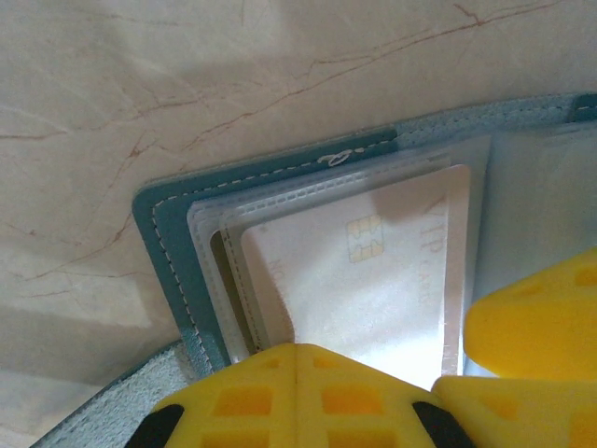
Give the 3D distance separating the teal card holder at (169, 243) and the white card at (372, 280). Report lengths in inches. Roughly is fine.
Roughly 2in in a straight line.

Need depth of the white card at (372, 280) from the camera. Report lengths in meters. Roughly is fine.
0.09m from the camera.

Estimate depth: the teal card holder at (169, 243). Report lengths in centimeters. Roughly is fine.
I'd estimate 8cm.

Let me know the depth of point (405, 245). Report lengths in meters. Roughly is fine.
Looks like 0.09m.

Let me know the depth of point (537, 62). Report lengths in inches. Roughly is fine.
3in from the camera.

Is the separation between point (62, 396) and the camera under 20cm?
yes

